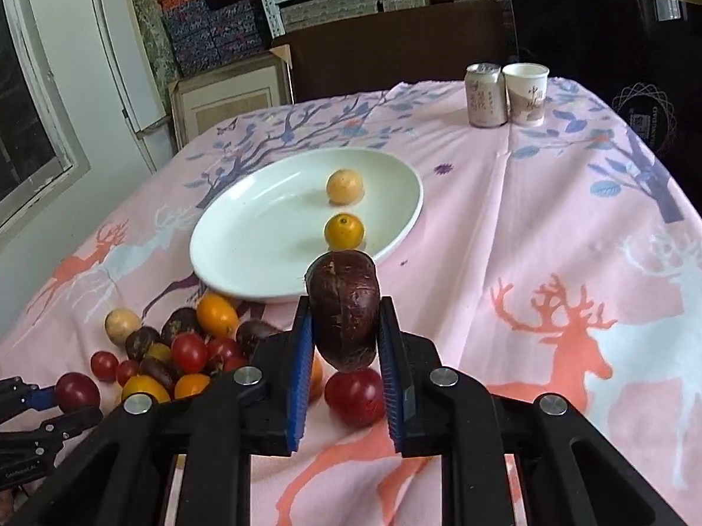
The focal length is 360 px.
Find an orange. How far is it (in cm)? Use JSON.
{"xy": [343, 230], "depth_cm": 32.6}
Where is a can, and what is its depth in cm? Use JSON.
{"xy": [484, 79], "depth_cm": 48.2}
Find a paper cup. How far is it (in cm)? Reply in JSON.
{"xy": [526, 81], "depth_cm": 44.8}
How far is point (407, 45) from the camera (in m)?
1.199
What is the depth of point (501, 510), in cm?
3.9
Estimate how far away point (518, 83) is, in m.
0.458
